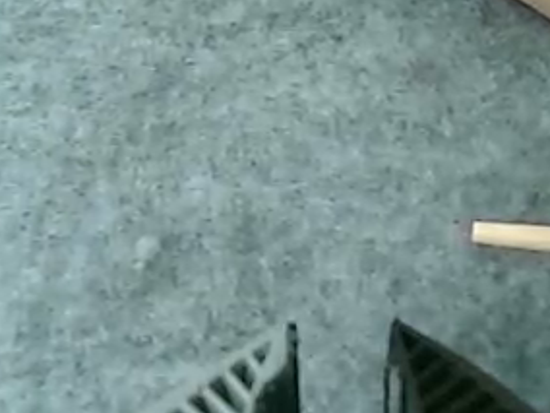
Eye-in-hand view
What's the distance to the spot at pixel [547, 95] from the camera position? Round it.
17 cm

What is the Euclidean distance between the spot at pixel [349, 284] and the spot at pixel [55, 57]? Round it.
7 cm

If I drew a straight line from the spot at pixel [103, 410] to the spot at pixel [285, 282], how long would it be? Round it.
4 cm

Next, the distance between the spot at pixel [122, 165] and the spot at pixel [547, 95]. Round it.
8 cm

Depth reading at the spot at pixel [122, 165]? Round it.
17 cm

